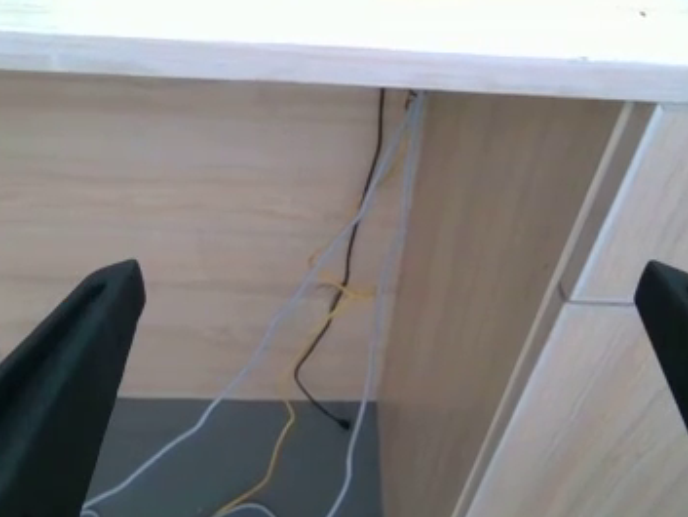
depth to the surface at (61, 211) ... 91.4 cm
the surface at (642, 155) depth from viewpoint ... 33.5 cm
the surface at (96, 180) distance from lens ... 87.8 cm
